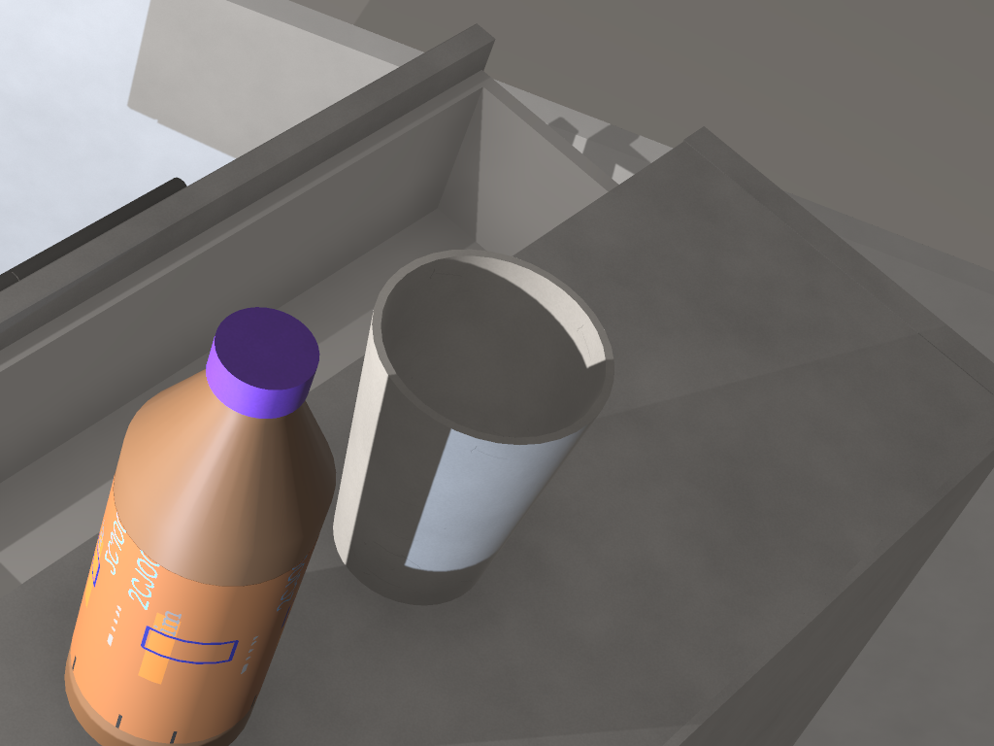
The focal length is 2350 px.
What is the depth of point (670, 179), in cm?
101.7
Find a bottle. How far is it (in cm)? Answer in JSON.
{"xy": [204, 543], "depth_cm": 67.5}
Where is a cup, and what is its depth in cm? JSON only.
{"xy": [481, 377], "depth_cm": 83.3}
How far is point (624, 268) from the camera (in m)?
0.974
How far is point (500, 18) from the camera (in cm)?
313.7
